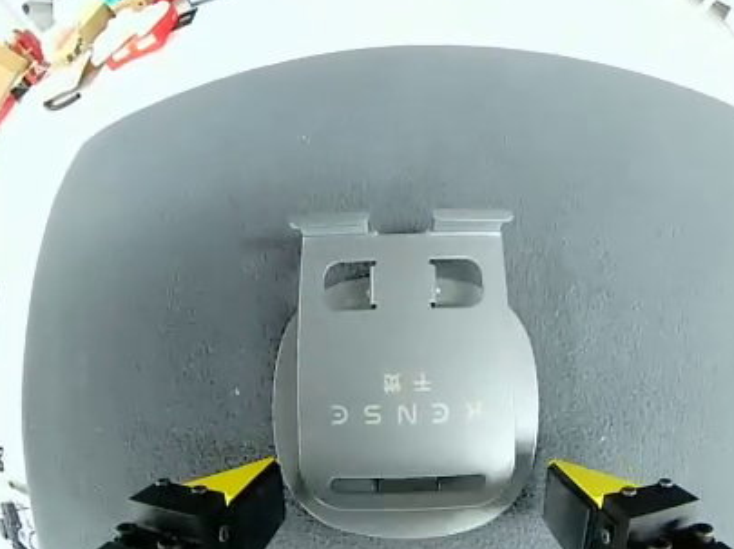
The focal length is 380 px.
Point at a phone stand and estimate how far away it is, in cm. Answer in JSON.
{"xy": [405, 383], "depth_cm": 9.9}
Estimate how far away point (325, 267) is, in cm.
10.4
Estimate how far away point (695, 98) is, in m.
0.144
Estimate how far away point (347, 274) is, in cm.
10.9
